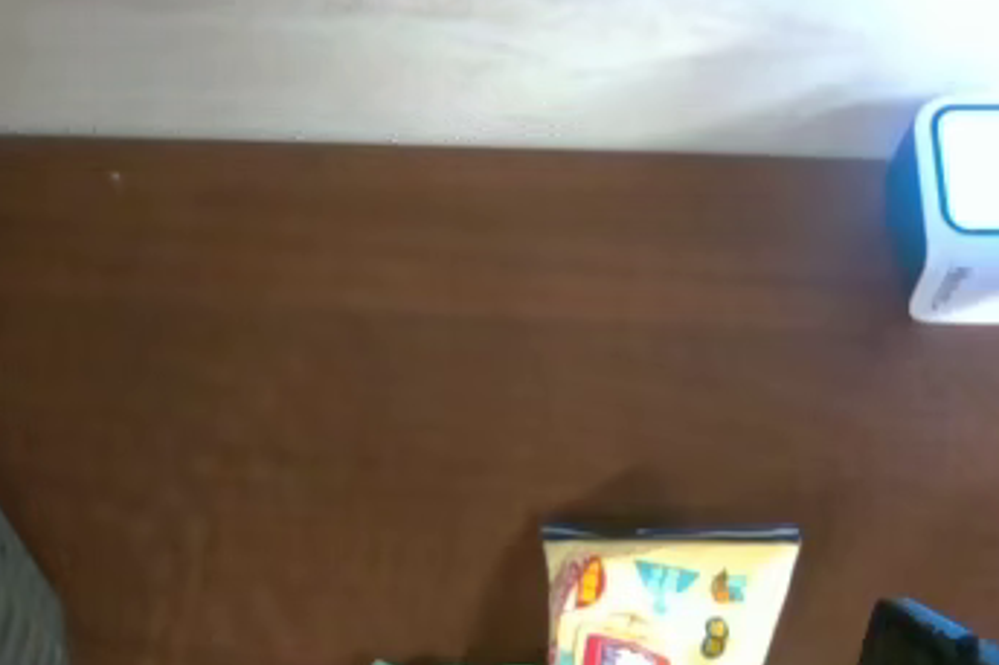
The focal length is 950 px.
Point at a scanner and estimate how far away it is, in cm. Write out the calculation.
Location: (991, 210)
Opposite edges: (985, 97), (985, 323)
Span in pixels = 323 − 97 = 226 px
Physical span ≈ 14.2 cm
Depth = focal length × physical span ÷ span in pixels = 950 × 14.2 ÷ 226 = 59.7 cm
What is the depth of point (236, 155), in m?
0.733
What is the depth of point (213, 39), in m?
0.670
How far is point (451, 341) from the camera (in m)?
0.622
